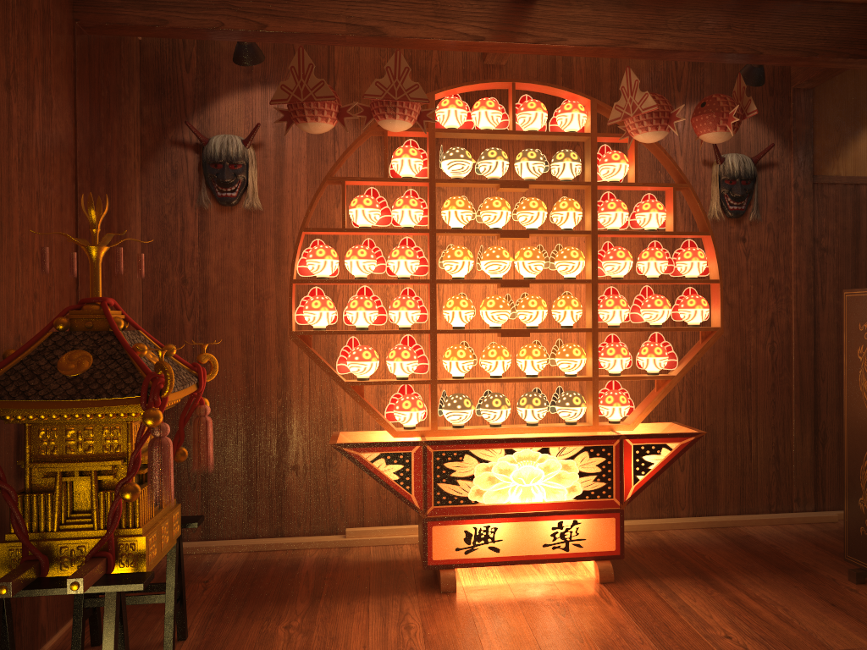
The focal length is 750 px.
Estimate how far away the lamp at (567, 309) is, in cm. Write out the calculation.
Opposite edges: (555, 299), (577, 321)
Real size ≈ 14.2 cm
Size in the image = √((577 − 555)² + (321 − 299)²) = 31 px
Distance = focal length × real size ÷ size in the image = 750 × 14.2 ÷ 31 = 343.5 cm
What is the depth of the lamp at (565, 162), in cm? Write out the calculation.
Opposite edges: (566, 148), (566, 180)
Real size ≈ 14.6 cm
Size in the image = 180 − 148 = 32 px
Distance = focal length × real size ÷ size in the image = 750 × 14.6 ÷ 32 = 342.2 cm
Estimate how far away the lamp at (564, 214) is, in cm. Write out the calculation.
Opposite edges: (576, 200), (557, 226)
Real size ≈ 14.3 cm
Size in the image = √((576 − 557)² + (226 − 200)²) = 32 px
Distance = focal length × real size ÷ size in the image = 750 × 14.3 ÷ 32 = 335.2 cm
